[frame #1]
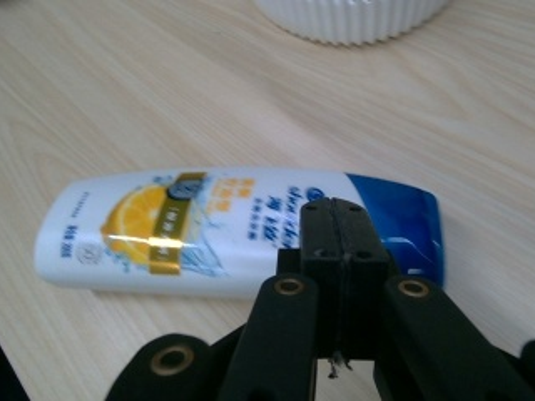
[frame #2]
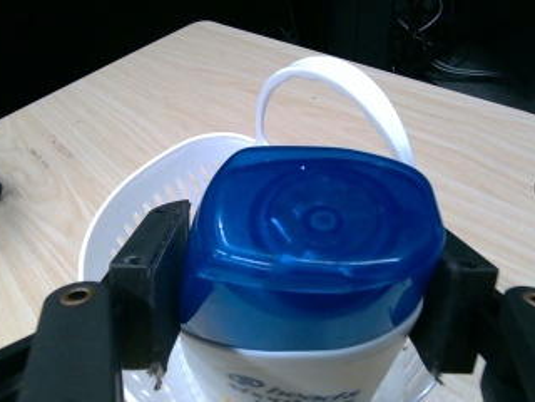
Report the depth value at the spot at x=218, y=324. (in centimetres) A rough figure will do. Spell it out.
Seven centimetres
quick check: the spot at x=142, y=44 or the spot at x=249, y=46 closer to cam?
The spot at x=249, y=46
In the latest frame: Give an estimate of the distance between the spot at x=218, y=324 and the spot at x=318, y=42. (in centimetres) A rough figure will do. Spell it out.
One hundred forty-four centimetres
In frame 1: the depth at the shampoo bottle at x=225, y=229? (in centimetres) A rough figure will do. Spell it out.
Fourteen centimetres
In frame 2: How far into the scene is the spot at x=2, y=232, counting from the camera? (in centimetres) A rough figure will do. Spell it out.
Thirty-one centimetres
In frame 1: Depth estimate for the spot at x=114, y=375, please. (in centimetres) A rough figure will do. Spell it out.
Sixteen centimetres
